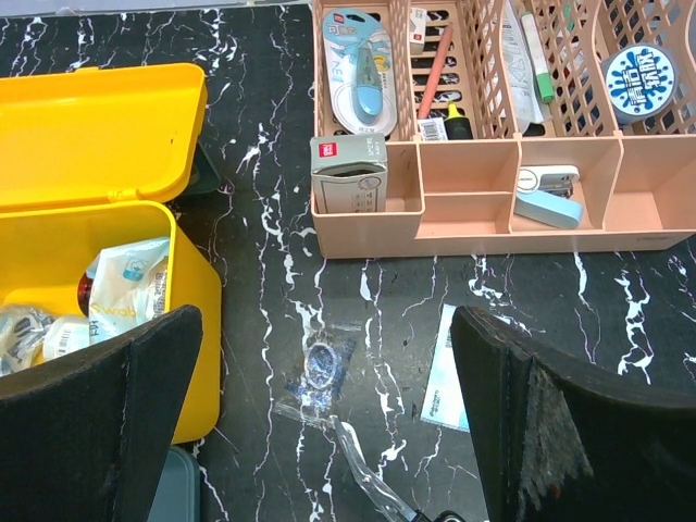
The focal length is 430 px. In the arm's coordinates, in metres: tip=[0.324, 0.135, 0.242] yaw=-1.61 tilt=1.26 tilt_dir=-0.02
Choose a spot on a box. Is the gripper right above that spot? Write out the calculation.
Box: pixel (349, 163)
Spot straight below the gripper: (352, 384)
Offset right in the picture ≈ 0.005 m
Offset up in the picture ≈ 0.134 m
Picture right, in the arm's axes = (cos(yaw), sin(yaw)) = (cos(-1.61), sin(-1.61)) = (-0.039, -0.999)
Picture up, in the arm's axes = (-sin(yaw), cos(yaw)) = (0.999, -0.039)
Move = offset right × picture right + offset up × picture up = 0.005 × (-0.039, -0.999) + 0.134 × (0.999, -0.039) = (0.134, -0.010) m
Goal = tip + move = (0.324, 0.135) + (0.134, -0.010) = (0.458, 0.125) m
Distance to move = √(0.134² + (-0.010)²) = 0.134 m
Lined up (within 0.02 m)? 0.134 ≥ 0.02, so no
